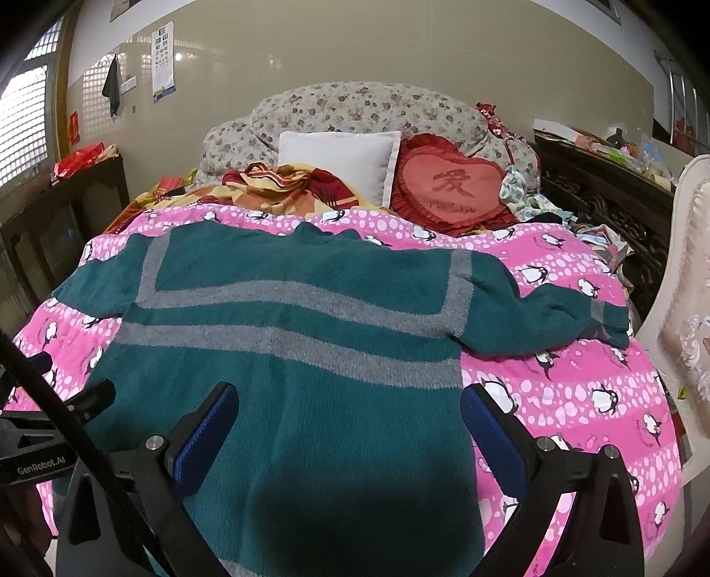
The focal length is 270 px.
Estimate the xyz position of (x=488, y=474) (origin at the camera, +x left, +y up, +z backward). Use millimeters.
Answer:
(-114, -139, -172)

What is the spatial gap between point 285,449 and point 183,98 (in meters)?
1.683

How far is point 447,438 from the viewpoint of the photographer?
0.647 feet

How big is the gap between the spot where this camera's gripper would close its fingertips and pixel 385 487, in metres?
0.110

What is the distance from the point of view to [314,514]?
150mm

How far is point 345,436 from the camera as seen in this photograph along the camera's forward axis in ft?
0.664

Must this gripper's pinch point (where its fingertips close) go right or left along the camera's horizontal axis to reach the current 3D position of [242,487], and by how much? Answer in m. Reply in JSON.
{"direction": "left", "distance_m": 0.082}

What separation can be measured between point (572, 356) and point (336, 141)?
0.838 metres

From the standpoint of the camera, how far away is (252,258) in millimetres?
330

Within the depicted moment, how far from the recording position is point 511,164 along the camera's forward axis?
0.745 metres

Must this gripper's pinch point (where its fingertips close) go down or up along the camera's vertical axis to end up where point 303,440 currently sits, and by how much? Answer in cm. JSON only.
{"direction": "down", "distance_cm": 7.1}

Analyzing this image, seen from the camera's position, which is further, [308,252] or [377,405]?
[308,252]

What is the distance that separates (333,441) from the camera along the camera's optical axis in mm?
198

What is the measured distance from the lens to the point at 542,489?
0.045m

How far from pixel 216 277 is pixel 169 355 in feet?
0.381

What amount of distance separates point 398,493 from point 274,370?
0.152 meters

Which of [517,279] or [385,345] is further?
[517,279]

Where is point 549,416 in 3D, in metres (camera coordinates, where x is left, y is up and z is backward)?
(-0.224, -0.124, -0.227)

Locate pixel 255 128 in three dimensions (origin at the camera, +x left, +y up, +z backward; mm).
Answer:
(357, 668, -824)

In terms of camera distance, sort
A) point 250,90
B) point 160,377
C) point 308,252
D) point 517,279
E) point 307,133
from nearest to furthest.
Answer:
point 160,377 < point 308,252 < point 517,279 < point 307,133 < point 250,90

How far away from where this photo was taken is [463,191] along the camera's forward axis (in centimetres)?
68.6

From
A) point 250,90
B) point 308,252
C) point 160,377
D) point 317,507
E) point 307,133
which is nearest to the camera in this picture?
point 317,507

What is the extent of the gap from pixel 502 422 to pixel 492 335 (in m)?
0.209

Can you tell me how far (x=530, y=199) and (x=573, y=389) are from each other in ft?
2.312

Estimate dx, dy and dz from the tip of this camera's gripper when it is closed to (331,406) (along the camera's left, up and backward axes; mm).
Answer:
(17, -50, -92)

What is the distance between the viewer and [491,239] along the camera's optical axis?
1.670 feet

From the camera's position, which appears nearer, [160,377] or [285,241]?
[160,377]
